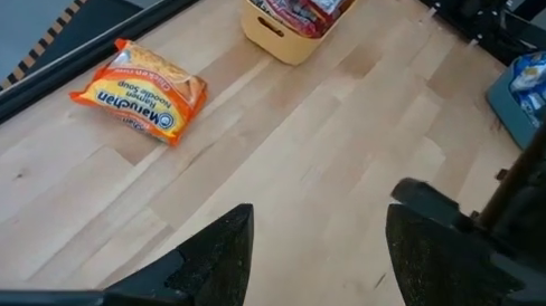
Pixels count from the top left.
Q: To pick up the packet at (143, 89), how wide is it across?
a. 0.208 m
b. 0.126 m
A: b. 0.126 m
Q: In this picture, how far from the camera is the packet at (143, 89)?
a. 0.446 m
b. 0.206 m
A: a. 0.446 m
